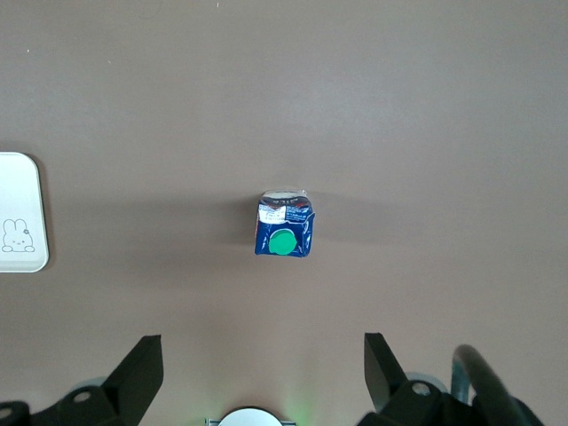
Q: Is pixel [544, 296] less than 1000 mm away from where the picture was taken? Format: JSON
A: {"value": true}
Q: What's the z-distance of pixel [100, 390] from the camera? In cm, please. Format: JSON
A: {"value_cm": 10.5}
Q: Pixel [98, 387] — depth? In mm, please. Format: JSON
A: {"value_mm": 108}
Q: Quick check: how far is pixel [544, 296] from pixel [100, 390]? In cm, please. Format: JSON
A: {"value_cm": 79.1}
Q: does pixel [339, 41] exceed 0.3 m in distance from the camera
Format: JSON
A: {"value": true}
